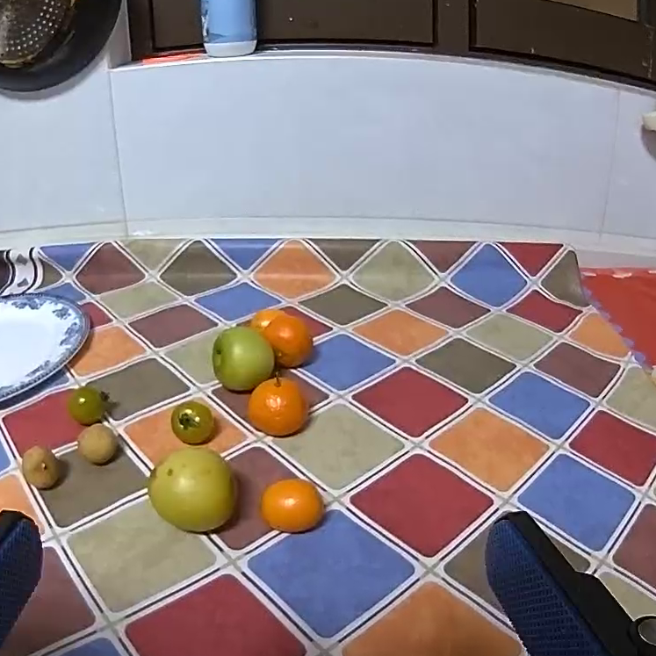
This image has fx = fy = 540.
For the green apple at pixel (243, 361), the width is 47 mm.
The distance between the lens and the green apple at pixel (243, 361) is 406 mm.
